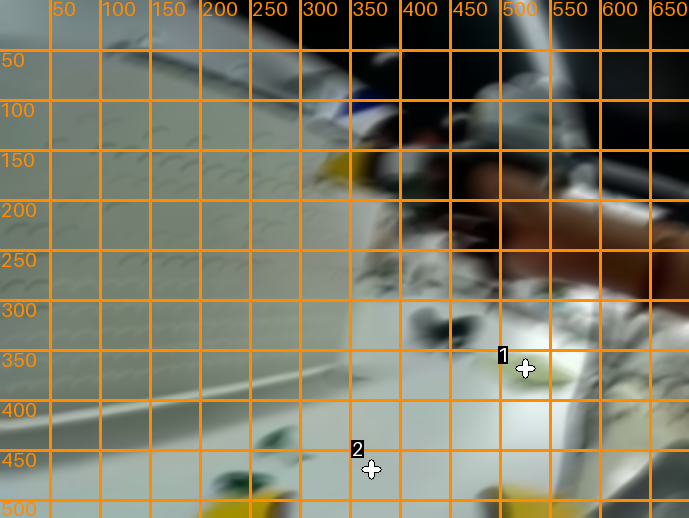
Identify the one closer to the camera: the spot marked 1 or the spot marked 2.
It's the spot marked 2.

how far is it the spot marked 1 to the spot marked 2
About 26.8 in, straight-line.

